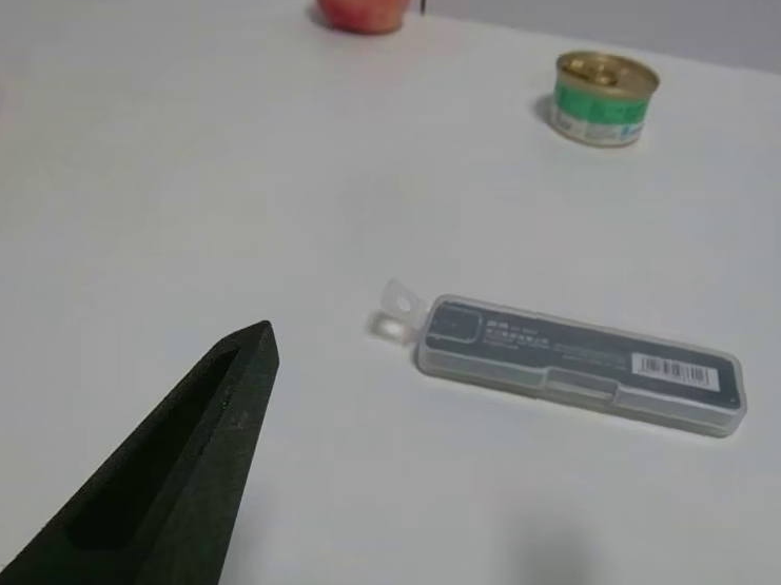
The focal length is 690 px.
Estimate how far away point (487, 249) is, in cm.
34.6
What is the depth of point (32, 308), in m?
0.272
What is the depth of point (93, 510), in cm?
8.2
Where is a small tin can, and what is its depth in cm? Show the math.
Position in the image: (605, 97)
Endpoints: (555, 88), (646, 110)
Span in the image = √((646 - 555)² + (110 - 88)²) = 94 px
True span ≈ 5.9 cm
Distance from the camera = focal length · true span / span in the image = 690 · 5.9 / 94 = 43.3 cm
